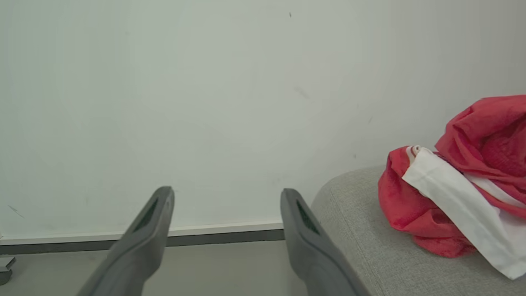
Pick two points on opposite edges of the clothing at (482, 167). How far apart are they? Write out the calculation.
Actual size ~ 14.6 cm
Edge pixels: (482, 98), (482, 256)
Size in the image = 256 - 98 = 158 px
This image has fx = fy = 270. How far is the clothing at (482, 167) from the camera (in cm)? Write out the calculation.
Depth = focal length * actual size / size in the image = 270 * 14.6 / 158 = 24.9 cm
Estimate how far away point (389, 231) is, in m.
0.32
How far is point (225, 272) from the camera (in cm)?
74.8
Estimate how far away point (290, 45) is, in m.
0.58
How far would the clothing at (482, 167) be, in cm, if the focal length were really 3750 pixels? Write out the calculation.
Depth = focal length * actual size / size in the image = 3750 * 14.6 / 158 = 346.5 cm
